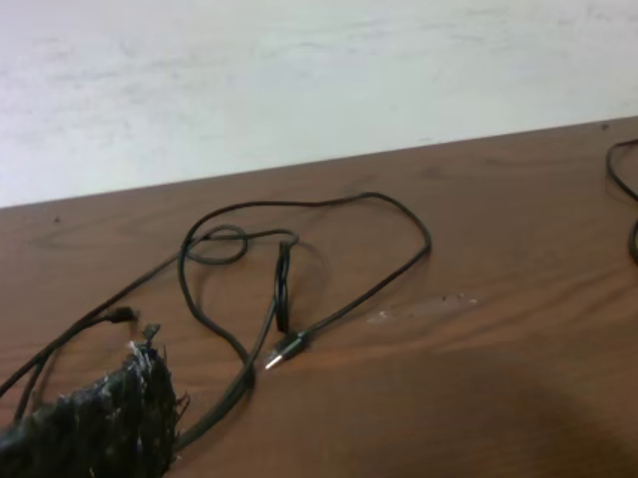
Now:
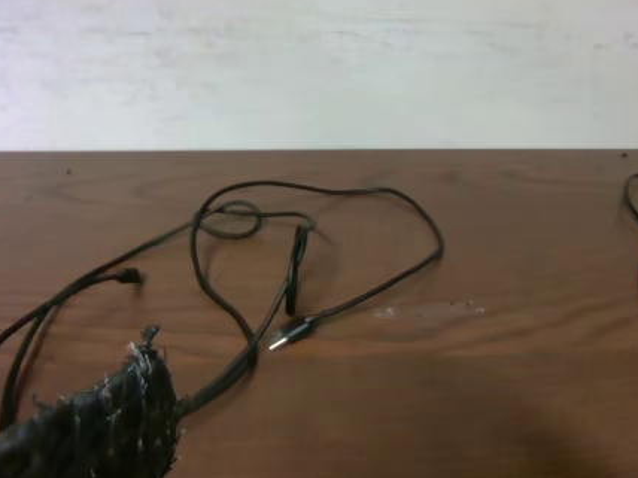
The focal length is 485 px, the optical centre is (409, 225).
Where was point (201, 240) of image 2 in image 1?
[191, 270]
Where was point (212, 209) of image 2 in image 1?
[197, 237]
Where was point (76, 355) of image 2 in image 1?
hidden
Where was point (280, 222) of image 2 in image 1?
[267, 241]
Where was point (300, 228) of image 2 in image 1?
[282, 245]
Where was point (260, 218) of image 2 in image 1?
[246, 240]
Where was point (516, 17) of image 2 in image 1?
[476, 5]
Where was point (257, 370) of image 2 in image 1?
[255, 390]
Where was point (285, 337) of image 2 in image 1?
[280, 354]
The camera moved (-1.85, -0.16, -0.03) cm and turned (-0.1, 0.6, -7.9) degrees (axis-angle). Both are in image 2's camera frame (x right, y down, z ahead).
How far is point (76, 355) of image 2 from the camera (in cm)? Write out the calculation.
In image 1: hidden, so can't triangulate
Estimated depth: about 31.5 cm
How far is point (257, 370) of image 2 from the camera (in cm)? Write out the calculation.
In image 1: (255, 390)
Lens distortion: small
With the camera's turn undone = (255, 390) rotated by (0.1, -0.6, 7.9) degrees = (228, 367)
Disparity in x = 228 - 257 = -29 px
Pixels from centre = 228 - 409 = -181 px
Depth = (focal length * move right - pixels from centre * move ahead) / disparity = (485 * (-1.85) - (-181) * (-0.03)) / (-29) = (-897.25 - 5.43) / (-29) = -902.68 / (-29) = 31.1 cm
